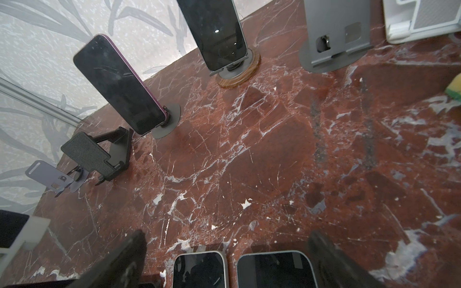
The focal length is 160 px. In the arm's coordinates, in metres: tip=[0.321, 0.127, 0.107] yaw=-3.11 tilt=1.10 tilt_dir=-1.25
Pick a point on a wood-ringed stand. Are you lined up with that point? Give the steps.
Wood-ringed stand: at (239, 72)
Where the gripper would land if it went straight down: (271, 244)
Error right in the image ≈ -0.011 m
Error up in the image ≈ 0.253 m
Image right, in the arm's axes = (cos(yaw), sin(yaw)) = (cos(-3.11), sin(-3.11)) = (-1.000, -0.032)
Image up, in the arm's axes = (-sin(yaw), cos(yaw)) = (0.032, -1.000)
Move = error right × image right + error up × image up = -0.011 × (-1.000, -0.032) + 0.253 × (0.032, -1.000) = (0.019, -0.253) m
New position = tip + move = (0.321, 0.127) + (0.019, -0.253) = (0.340, -0.126) m
Length of the move = √(0.019² + (-0.253)²) = 0.254 m
Lined up (within 0.02 m)? 0.254 ≥ 0.02, so no
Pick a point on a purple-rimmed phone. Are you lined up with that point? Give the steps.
Purple-rimmed phone: at (117, 84)
Where the gripper would land if it went straight down: (271, 244)
Error right in the image ≈ -0.185 m
Error up in the image ≈ 0.214 m
Image right, in the arm's axes = (cos(yaw), sin(yaw)) = (cos(-3.11), sin(-3.11)) = (-1.000, -0.032)
Image up, in the arm's axes = (-sin(yaw), cos(yaw)) = (0.032, -1.000)
Move = error right × image right + error up × image up = -0.185 × (-1.000, -0.032) + 0.214 × (0.032, -1.000) = (0.192, -0.208) m
New position = tip + move = (0.321, 0.127) + (0.192, -0.208) = (0.513, -0.081) m
Length of the move = √(0.192² + (-0.208)²) = 0.283 m
Lined up (within 0.02 m)? 0.283 ≥ 0.02, so no
